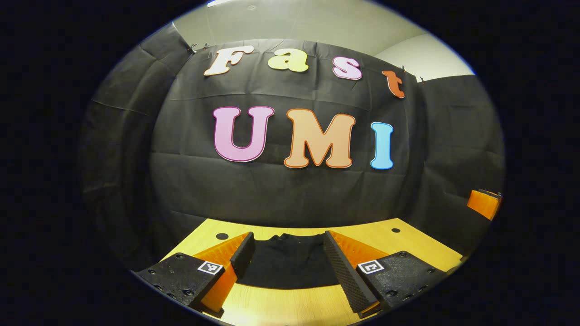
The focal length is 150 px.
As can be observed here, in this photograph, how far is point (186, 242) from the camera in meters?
0.348

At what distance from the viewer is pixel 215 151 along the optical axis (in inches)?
24.36

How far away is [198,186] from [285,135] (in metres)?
0.515

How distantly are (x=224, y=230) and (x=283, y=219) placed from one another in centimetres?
29.5

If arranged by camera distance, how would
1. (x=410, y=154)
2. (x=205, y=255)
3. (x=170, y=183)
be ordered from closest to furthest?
1. (x=205, y=255)
2. (x=170, y=183)
3. (x=410, y=154)

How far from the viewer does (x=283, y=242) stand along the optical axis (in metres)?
0.465

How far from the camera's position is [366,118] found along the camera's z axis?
2.172 feet

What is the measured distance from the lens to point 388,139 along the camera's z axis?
65.9 cm

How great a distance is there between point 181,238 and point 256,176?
2.282 ft

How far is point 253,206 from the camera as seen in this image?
647 mm

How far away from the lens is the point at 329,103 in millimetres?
644

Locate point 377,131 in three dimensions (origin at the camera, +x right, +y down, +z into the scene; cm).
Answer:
(47.9, -20.8, 65.9)

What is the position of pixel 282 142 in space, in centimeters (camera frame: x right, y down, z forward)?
(-3.1, -11.2, 63.9)

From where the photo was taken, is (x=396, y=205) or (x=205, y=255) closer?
(x=205, y=255)

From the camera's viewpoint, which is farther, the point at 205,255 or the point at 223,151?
the point at 223,151

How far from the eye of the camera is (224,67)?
599 millimetres

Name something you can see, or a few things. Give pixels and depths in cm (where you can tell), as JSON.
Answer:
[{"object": "black garment", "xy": [287, 265], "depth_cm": 33.1}, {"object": "black cloth wall", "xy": [290, 195], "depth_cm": 65.8}, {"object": "wooden table", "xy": [281, 305]}]

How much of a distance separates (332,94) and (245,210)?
79.7cm
